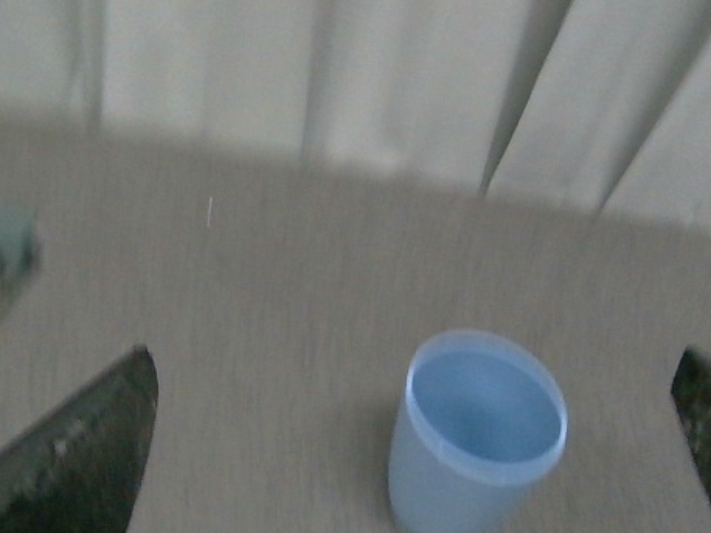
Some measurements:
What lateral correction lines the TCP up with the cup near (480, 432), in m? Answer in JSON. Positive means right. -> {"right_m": 0.065}
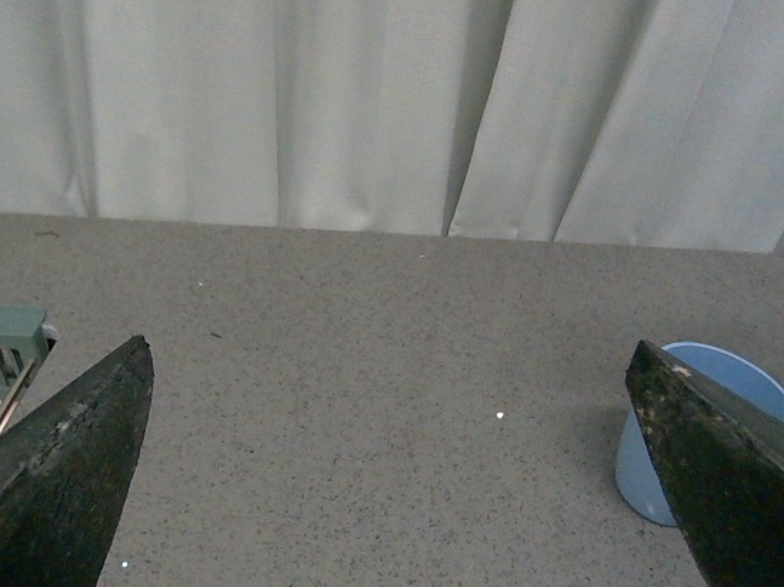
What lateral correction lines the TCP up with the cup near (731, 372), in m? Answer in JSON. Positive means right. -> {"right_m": 0.245}
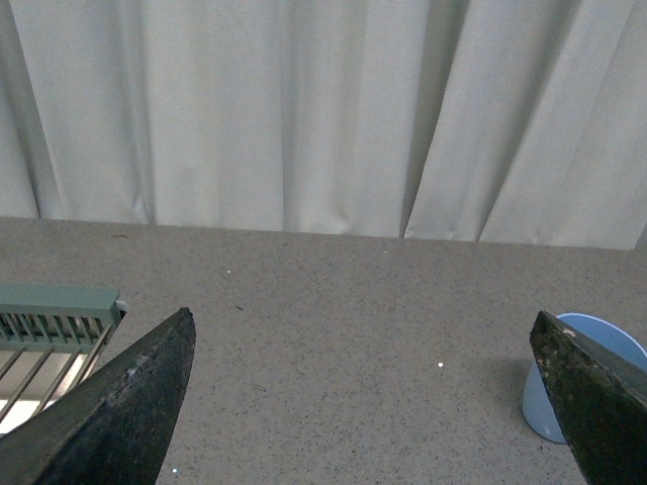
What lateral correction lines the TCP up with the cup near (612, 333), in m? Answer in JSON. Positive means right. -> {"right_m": 0.248}
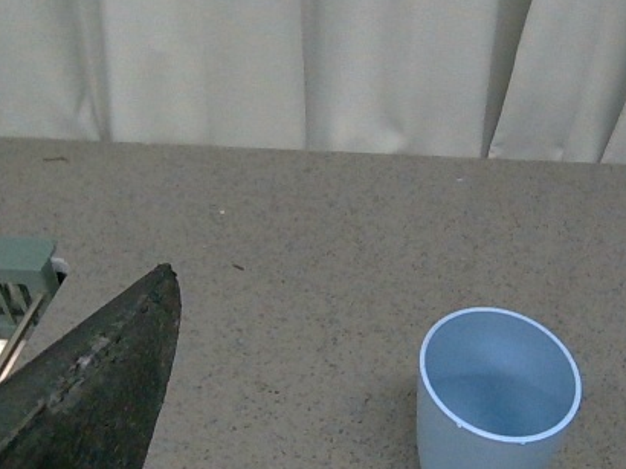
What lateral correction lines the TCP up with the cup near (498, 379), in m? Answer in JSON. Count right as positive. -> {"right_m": 0.062}
